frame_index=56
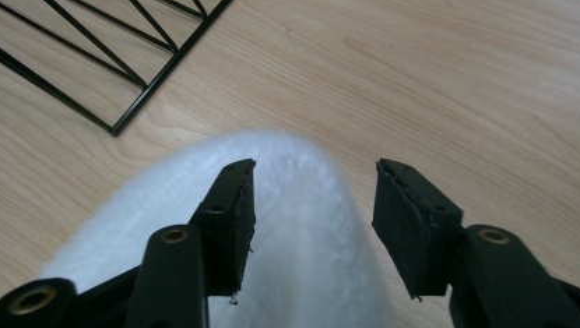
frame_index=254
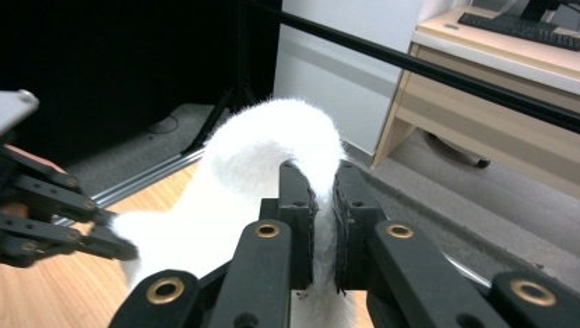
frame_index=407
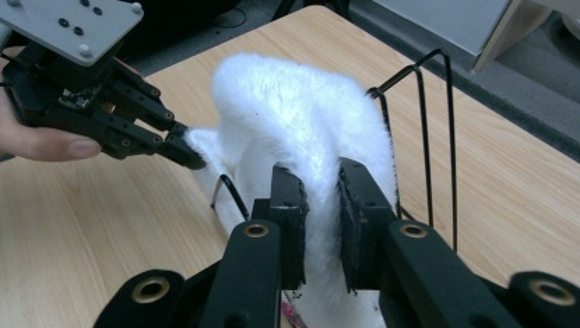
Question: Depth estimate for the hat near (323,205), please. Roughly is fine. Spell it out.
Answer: ninety-four millimetres

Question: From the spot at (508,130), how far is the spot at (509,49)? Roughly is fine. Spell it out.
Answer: one thousand three hundred fifty-five millimetres

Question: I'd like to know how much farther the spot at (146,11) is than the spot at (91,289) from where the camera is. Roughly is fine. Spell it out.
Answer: one thousand thirty millimetres

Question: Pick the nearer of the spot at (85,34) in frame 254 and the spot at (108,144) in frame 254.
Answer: the spot at (85,34) in frame 254

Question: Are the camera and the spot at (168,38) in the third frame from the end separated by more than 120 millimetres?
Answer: yes

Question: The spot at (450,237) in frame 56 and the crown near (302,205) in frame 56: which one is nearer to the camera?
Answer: the spot at (450,237) in frame 56

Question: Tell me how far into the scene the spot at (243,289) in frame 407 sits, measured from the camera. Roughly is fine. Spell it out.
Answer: fifty-two millimetres

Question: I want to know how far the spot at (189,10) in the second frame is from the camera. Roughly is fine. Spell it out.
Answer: one thousand four hundred eighty-nine millimetres

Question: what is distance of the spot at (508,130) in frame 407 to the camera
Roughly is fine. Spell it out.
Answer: three hundred seventy-eight millimetres

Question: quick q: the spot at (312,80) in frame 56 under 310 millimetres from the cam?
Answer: yes

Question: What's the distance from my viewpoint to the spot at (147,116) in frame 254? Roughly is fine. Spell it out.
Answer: one thousand six hundred forty-five millimetres

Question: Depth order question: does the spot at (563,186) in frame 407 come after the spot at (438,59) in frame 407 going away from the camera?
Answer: no

